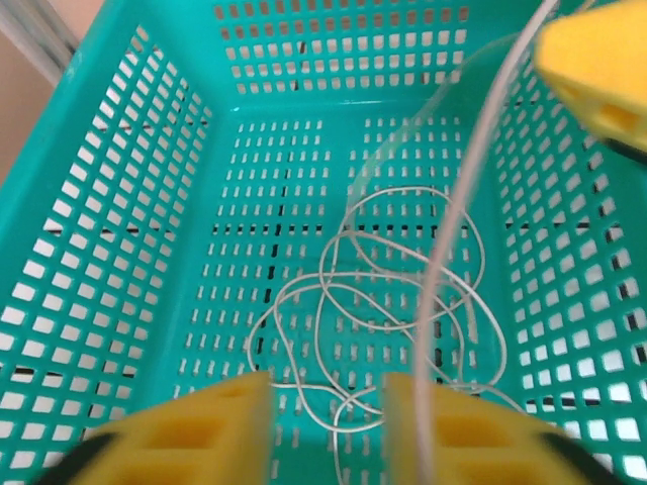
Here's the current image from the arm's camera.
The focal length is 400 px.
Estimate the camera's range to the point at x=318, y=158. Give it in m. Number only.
0.285
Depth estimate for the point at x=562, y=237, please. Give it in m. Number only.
0.173
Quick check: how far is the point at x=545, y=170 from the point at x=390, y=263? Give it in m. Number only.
0.095
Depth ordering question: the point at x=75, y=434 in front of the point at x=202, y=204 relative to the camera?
yes
